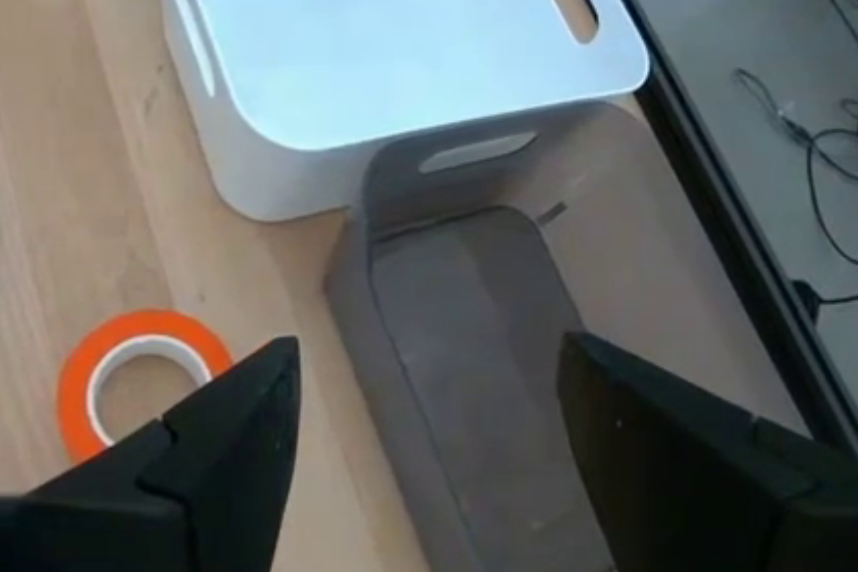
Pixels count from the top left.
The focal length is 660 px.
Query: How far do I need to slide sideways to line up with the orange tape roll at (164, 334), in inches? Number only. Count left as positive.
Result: 3.3
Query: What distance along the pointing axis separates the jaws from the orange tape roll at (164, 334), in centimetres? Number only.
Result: 11.8
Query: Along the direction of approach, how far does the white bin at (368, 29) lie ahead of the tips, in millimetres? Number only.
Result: 275
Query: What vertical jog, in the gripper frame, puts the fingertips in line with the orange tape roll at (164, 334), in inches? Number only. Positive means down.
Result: 2.3
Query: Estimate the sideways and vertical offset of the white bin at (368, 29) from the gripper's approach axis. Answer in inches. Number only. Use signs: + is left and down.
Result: [0.3, -1.6]
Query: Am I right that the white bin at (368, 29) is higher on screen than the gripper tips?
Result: yes
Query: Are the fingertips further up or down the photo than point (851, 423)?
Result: up
